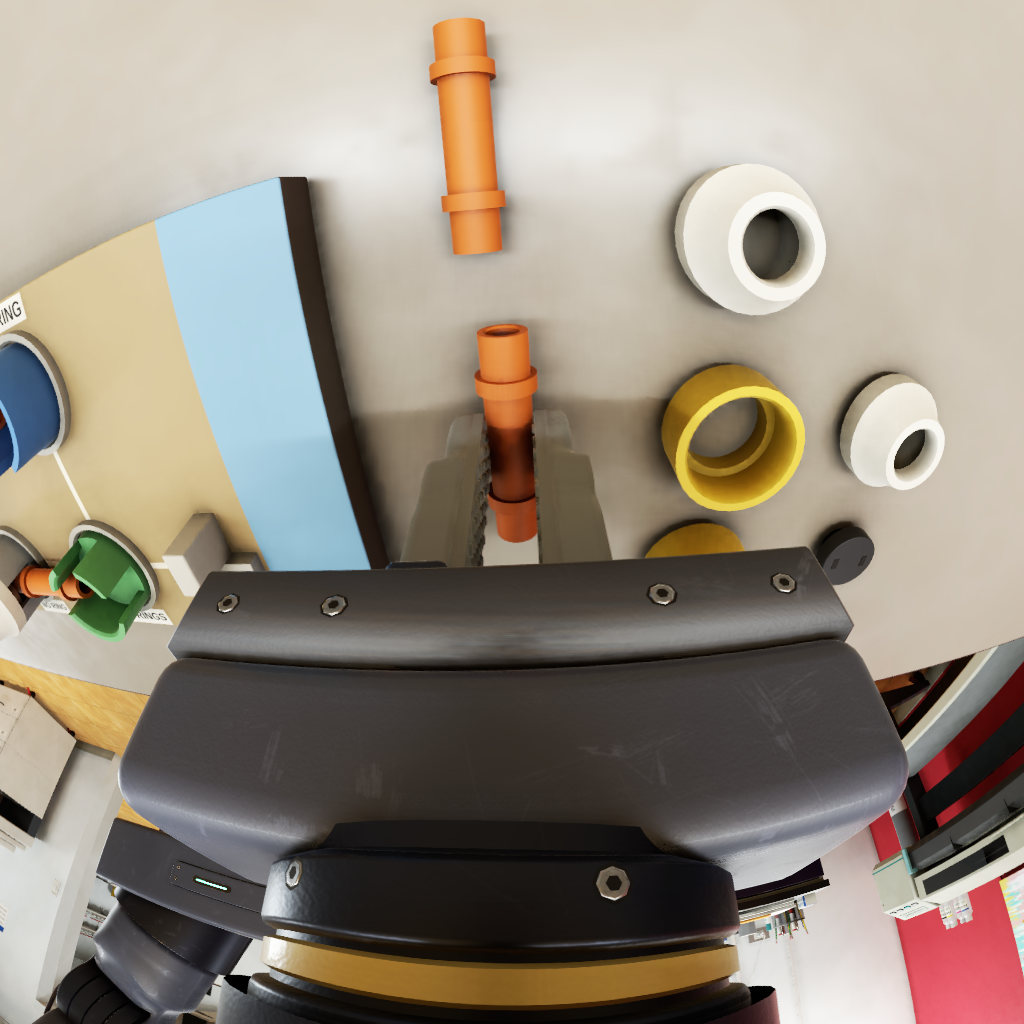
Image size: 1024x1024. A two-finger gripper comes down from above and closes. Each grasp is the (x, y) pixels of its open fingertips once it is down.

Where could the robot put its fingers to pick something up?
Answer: [[408, 145], [532, 132]]

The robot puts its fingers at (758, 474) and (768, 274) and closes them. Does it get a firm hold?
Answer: No

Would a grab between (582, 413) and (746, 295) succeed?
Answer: No

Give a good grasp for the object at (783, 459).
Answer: [[649, 481], [794, 368]]

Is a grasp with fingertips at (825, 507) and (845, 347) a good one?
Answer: No

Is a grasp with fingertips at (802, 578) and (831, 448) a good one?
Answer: No

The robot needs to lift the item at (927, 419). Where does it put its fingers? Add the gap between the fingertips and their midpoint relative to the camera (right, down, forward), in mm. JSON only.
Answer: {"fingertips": [[832, 487], [925, 359]], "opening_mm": 72, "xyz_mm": [156, -37, 168]}

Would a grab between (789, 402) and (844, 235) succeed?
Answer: No

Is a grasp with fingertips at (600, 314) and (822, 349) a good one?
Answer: No

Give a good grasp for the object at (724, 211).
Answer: [[715, 336], [756, 136]]

